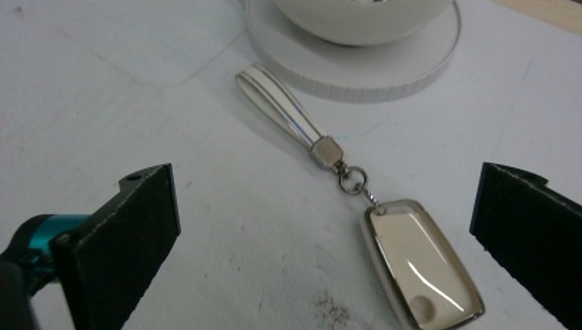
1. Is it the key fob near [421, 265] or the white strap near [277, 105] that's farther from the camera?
The white strap is deeper.
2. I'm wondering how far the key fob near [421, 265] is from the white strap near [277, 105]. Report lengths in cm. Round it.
Roughly 12 cm.
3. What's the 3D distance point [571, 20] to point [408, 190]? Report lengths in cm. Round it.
It's about 25 cm.
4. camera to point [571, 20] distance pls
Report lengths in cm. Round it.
28 cm from the camera.
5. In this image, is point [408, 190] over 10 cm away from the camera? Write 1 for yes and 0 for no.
1
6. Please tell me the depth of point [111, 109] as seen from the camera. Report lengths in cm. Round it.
21 cm, roughly.
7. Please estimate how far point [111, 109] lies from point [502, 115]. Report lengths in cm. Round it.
About 27 cm.
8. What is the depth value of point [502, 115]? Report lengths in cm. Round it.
I'd say 21 cm.
